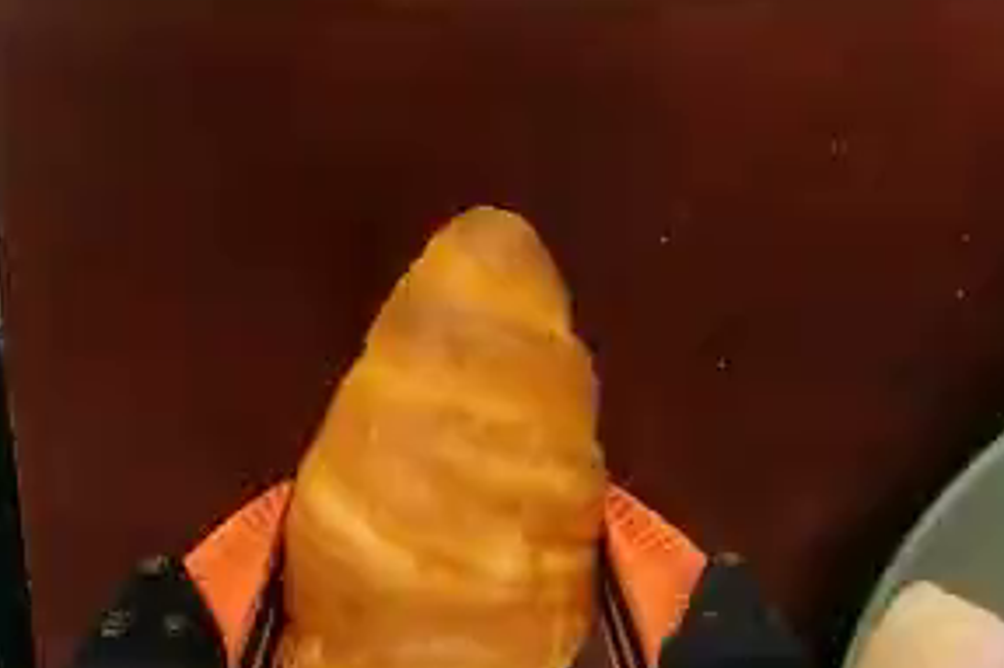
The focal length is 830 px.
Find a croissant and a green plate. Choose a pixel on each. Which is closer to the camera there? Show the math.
Croissant: pixel (446, 512), depth ≈ 15.7 cm
Green plate: pixel (988, 540), depth ≈ 24.2 cm
Compare the depths: 15.7 < 24.2
Closer to the camera: croissant
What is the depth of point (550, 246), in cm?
22.2
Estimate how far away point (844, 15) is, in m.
0.215
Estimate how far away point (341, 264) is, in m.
0.219
